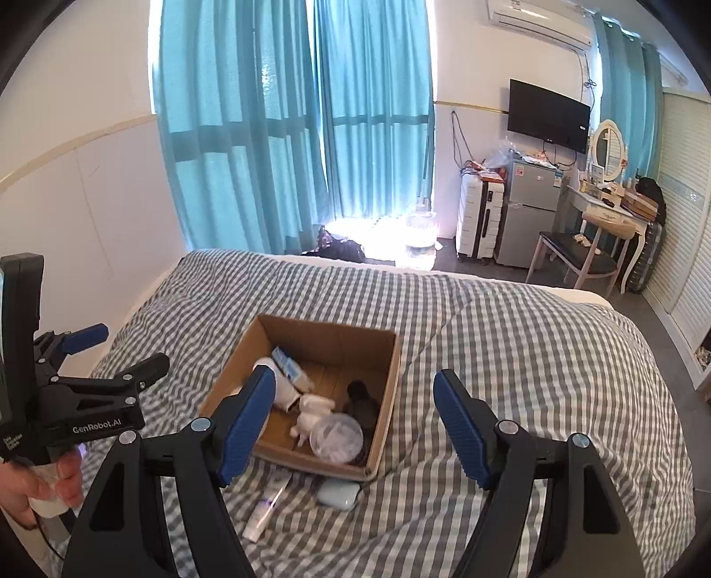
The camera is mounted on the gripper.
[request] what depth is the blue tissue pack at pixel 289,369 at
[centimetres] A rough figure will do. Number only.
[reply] 39
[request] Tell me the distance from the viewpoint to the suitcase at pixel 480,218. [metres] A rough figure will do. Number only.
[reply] 1.71
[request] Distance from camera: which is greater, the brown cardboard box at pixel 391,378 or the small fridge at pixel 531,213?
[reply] small fridge
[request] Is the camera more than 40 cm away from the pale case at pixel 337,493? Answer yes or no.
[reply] no
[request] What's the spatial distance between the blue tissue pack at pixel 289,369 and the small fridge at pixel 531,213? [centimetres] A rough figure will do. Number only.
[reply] 193
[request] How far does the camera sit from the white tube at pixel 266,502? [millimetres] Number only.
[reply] 271
